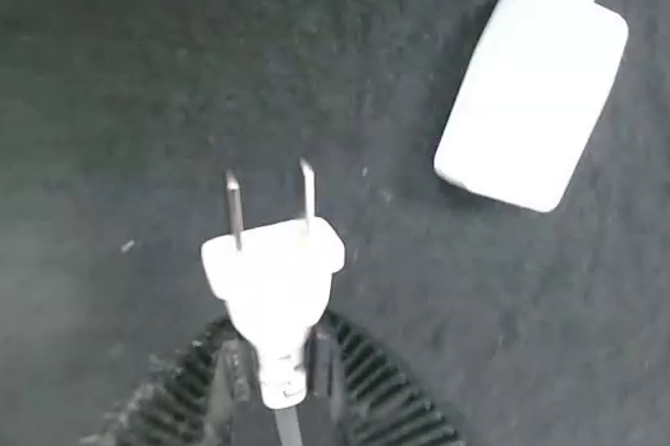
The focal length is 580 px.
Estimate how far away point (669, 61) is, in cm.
16.6
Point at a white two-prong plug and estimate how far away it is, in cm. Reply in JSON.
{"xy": [272, 272], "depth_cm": 11.2}
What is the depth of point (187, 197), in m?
0.141
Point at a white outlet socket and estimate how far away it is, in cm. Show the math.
Location: (532, 92)
Edges: (476, 48), (604, 103)
Size in the image = √((604 − 476)² + (103 − 48)²) = 139 px
Physical size ≈ 3.4 cm
Depth = focal length × physical size / size in the image = 580 × 3.4 / 139 = 14.2 cm
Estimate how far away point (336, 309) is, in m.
0.166
